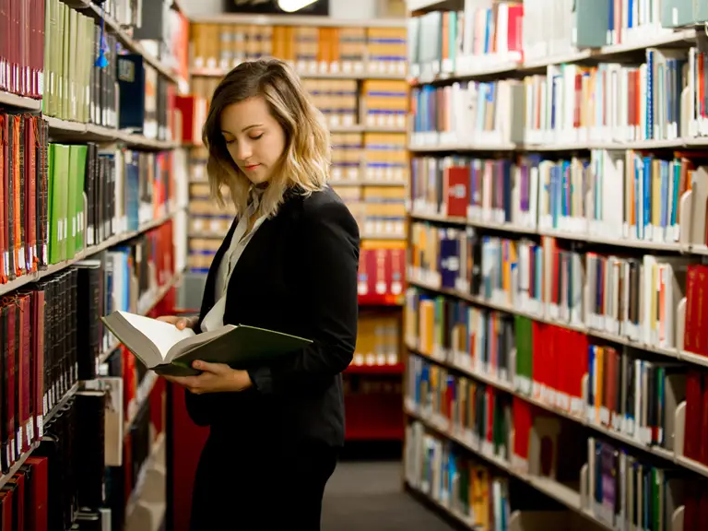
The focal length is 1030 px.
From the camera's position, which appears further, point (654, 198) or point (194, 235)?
point (194, 235)

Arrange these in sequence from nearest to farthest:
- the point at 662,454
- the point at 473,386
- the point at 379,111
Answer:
the point at 662,454 → the point at 473,386 → the point at 379,111

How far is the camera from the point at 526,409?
14.0 feet

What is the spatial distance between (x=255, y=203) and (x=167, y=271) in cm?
346

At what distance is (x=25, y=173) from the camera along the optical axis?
7.51 feet

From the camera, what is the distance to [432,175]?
505cm

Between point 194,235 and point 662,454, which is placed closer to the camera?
point 662,454

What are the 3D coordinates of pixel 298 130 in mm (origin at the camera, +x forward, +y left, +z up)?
(2211, 120, 291)

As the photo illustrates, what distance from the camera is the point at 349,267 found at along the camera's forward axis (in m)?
2.09

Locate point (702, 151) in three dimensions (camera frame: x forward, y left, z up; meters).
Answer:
(3.35, -1.15, 0.37)

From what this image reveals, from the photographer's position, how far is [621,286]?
3.59 meters

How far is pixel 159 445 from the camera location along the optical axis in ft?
19.1

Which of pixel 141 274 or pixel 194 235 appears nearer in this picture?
pixel 141 274

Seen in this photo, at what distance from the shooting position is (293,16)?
257 inches

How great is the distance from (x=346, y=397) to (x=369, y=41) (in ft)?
7.43

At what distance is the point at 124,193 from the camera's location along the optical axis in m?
4.10

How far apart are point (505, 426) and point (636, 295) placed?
1.19m

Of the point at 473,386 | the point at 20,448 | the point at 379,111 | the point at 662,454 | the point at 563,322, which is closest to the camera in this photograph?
the point at 20,448

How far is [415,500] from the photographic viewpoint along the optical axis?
543 centimetres

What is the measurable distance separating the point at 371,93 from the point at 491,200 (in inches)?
86.5

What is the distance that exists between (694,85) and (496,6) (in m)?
1.48

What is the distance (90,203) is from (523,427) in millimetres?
2078

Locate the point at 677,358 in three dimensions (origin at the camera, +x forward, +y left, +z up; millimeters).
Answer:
(3382, -1070, -307)
